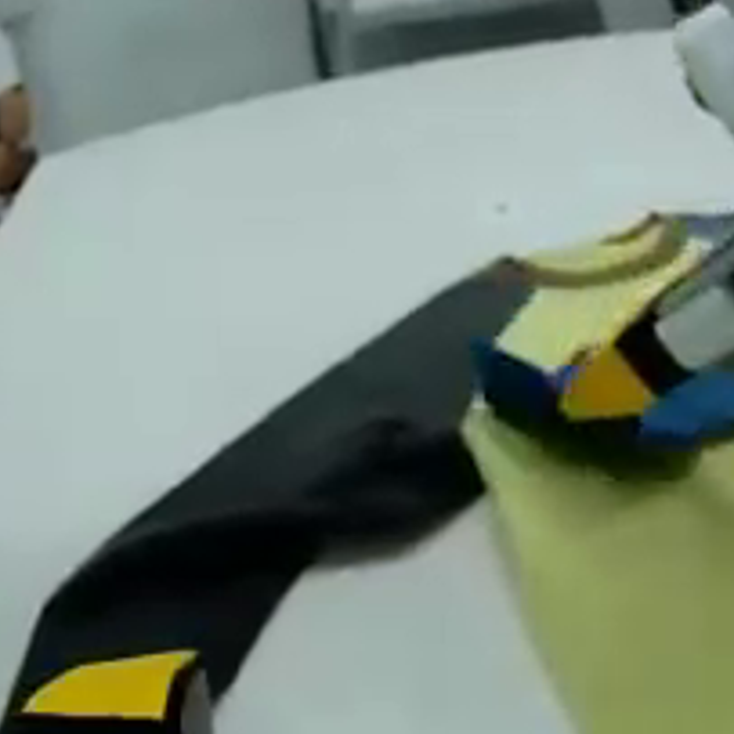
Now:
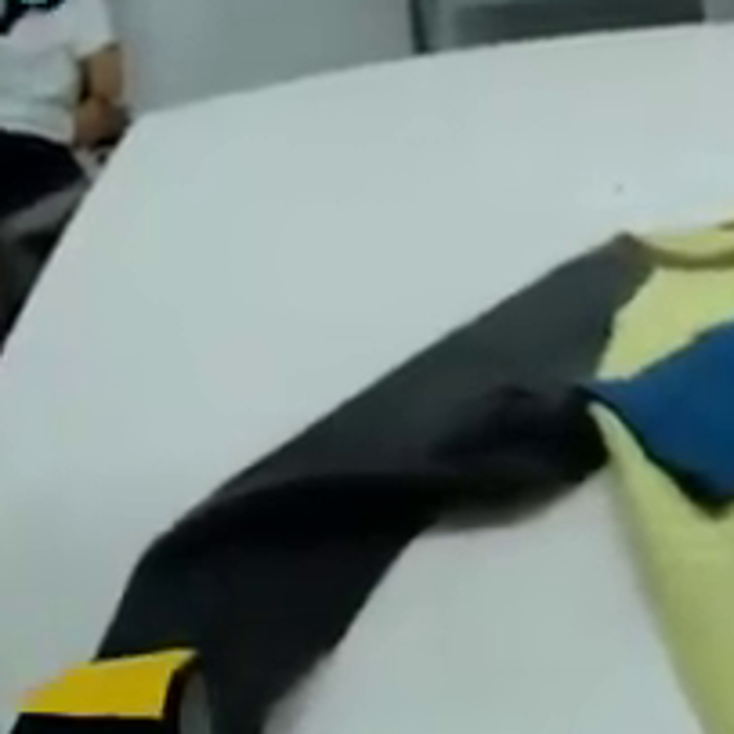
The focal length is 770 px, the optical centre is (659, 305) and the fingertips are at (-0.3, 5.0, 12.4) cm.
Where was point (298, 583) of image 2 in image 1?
[190, 626]
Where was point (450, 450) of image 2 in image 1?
[326, 487]
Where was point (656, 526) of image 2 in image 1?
[536, 551]
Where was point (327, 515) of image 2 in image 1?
[215, 556]
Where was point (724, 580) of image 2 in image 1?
[608, 602]
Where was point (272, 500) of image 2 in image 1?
[167, 543]
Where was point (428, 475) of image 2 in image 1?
[307, 513]
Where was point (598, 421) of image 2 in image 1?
[474, 449]
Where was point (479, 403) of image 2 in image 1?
[354, 437]
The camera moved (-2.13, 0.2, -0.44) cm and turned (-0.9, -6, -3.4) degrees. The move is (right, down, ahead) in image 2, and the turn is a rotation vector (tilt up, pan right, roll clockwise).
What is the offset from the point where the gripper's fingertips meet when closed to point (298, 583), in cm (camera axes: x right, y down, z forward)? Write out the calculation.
Match in image 1: (190, 626)
Lens distortion: too large to triangulate
Depth ≈ 25.9 cm
Right of the camera ≈ -13.9 cm
Down from the camera ≈ 10.7 cm
From the fingertips = (right, down, depth) − fingertips = (-13.9, 10.7, 25.9) − (-0.3, 5.0, 12.4) = (-13.6, 5.7, 13.5) cm
Between the fingers? no
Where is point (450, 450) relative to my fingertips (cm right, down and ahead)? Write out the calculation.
Match in image 1: (326, 487)
Lens distortion: too large to triangulate
Depth ≈ 32.2 cm
Right of the camera ≈ -9.1 cm
Down from the camera ≈ 6.3 cm
From the fingertips = (right, down, depth) − fingertips = (-9.1, 6.3, 32.2) − (-0.3, 5.0, 12.4) = (-8.8, 1.3, 19.8) cm
Between the fingers? no
